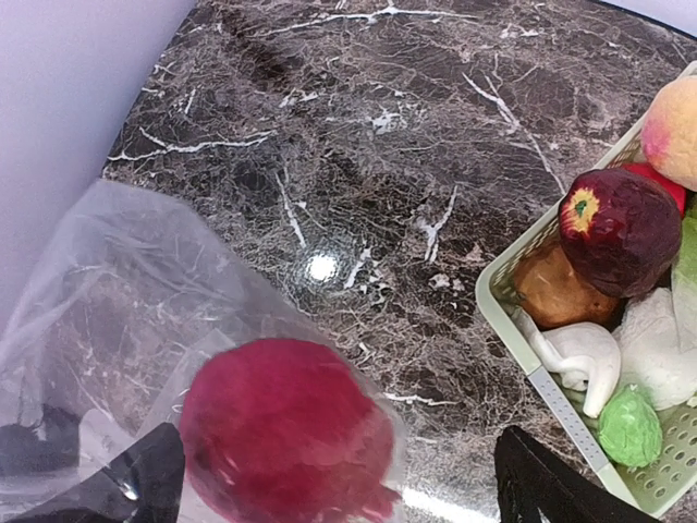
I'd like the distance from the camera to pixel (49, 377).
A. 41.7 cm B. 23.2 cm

A. 41.7 cm

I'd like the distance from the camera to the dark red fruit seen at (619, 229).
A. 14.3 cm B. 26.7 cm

A. 14.3 cm

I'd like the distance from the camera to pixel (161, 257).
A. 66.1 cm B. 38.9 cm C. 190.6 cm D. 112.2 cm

B. 38.9 cm

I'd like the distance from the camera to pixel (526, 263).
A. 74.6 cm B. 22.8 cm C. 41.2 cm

B. 22.8 cm

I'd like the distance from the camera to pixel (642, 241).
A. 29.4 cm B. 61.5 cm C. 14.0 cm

C. 14.0 cm

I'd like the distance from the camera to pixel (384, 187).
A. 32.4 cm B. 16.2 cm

A. 32.4 cm

